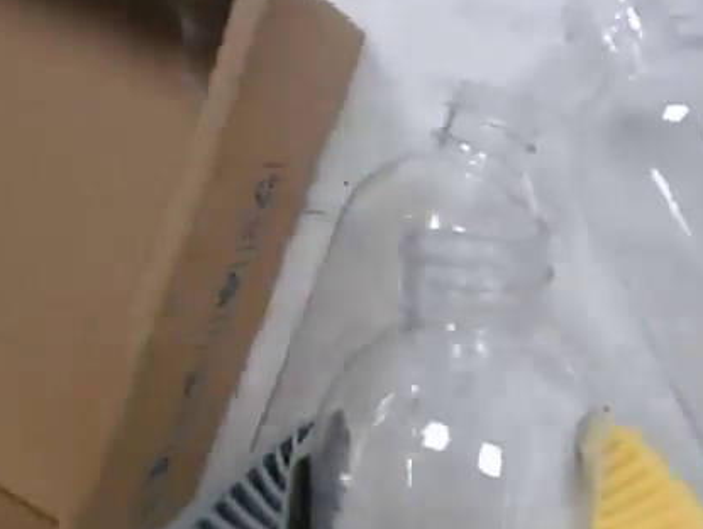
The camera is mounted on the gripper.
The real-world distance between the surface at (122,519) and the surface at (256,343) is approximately 0.056 metres.
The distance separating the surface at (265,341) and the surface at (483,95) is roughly 0.086 metres.
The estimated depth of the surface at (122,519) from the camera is 0.176 metres.
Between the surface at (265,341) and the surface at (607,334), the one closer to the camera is the surface at (607,334).
